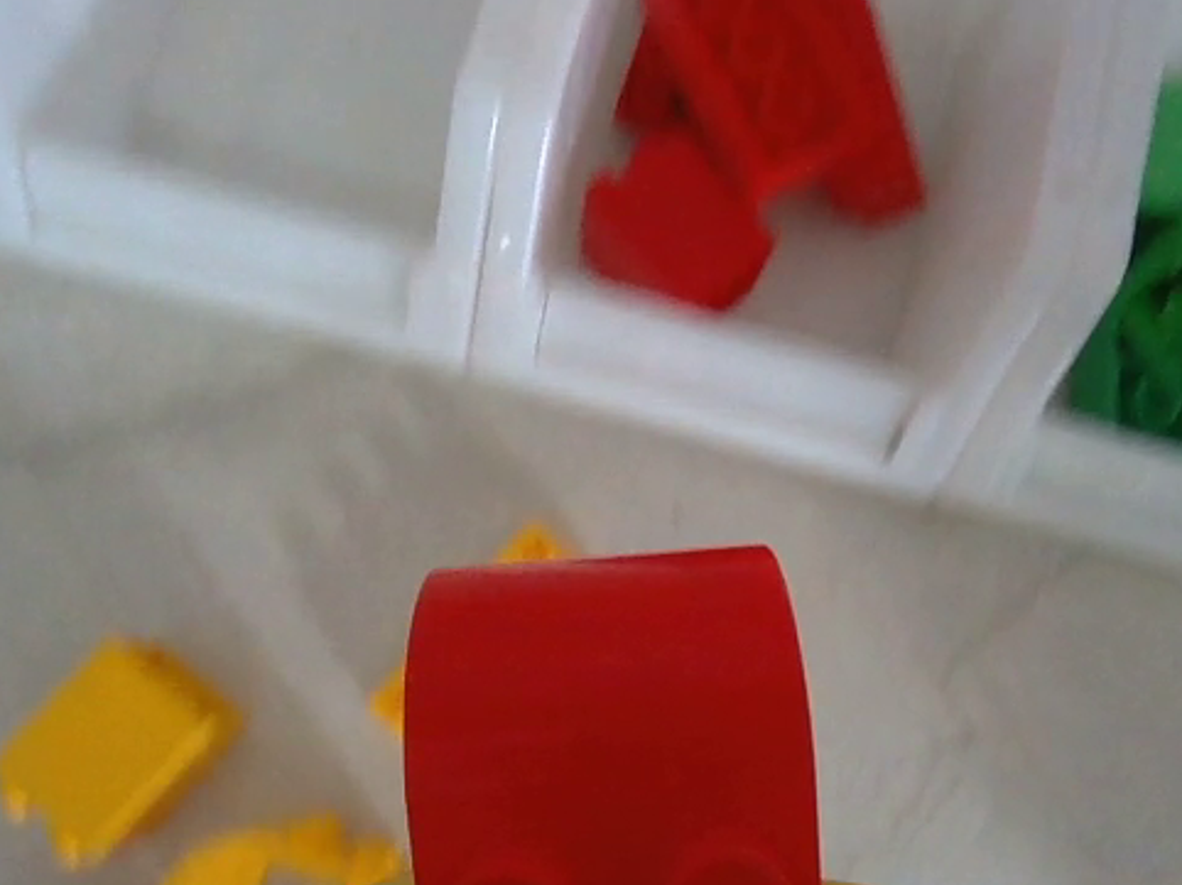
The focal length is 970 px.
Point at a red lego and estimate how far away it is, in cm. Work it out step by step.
Location: (609, 758)
Opposite edges: (415, 876), (818, 848)
Size in the image = √((818 - 415)² + (876 - 848)²) = 404 px
Actual size ≈ 3.1 cm
Distance = focal length × actual size / size in the image = 970 × 3.1 / 404 = 7.4 cm
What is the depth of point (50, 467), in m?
0.251
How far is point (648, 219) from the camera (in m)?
0.238
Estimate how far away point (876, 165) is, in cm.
24.8
